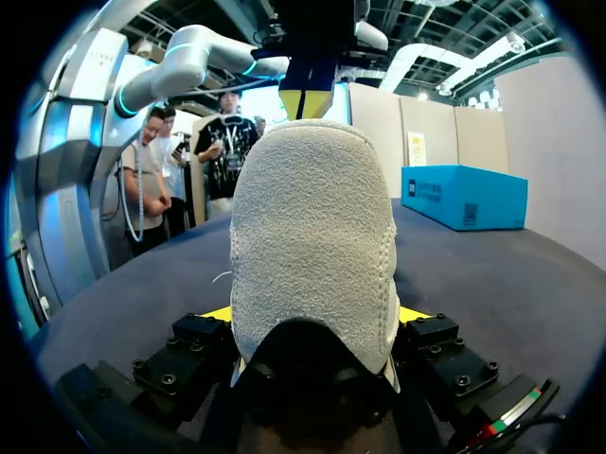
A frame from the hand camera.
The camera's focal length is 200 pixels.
viewer distance to the spot at [374, 241]: 7.2cm.
direct distance the spot at [243, 237]–the spot at [374, 241]: 5.0cm.
line length the spot at [373, 165] to the spot at [313, 99]: 9.3cm.
the spot at [313, 99] distance from viewpoint: 12.7cm.
the spot at [322, 294] observed depth: 6.6cm.
the spot at [373, 165] camera distance: 7.6cm.
Euclidean distance the spot at [350, 377] to the spot at [410, 126]: 245.7cm.
